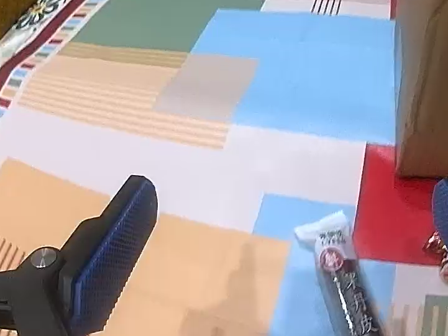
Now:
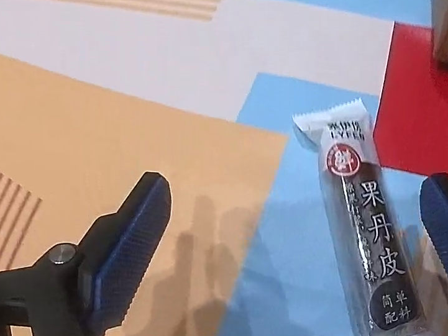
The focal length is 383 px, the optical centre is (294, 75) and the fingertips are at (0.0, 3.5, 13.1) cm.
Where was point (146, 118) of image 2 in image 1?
[182, 232]
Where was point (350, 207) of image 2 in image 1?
[338, 289]
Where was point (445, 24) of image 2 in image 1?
[402, 150]
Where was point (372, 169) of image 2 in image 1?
[352, 263]
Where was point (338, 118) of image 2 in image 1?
[326, 229]
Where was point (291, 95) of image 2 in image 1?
[291, 210]
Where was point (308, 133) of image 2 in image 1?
[305, 241]
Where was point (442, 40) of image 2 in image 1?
[401, 161]
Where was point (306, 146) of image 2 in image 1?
[305, 248]
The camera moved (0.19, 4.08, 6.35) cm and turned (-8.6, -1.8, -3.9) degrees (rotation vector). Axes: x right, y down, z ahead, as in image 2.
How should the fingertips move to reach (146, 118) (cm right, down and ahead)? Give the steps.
In image 1: (182, 232)
Lens distortion: too large to triangulate
Estimated depth: about 17.7 cm
Right of the camera: about -7.2 cm
Down from the camera: about 2.1 cm
Offset = (right, down, depth) - fingertips = (-7.2, 2.1, 17.7) - (0.0, 3.5, 13.1) = (-7.2, -1.4, 4.6) cm
Between the fingers? no
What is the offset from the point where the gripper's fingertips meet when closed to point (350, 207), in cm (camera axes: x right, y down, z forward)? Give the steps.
In image 1: (338, 289)
Lens distortion: too large to triangulate
Estimated depth: about 13.1 cm
Right of the camera: about 2.0 cm
Down from the camera: about 4.7 cm
Offset = (right, down, depth) - fingertips = (2.0, 4.7, 13.1) - (0.0, 3.5, 13.1) = (2.0, 1.2, 0.0) cm
Between the fingers? maybe
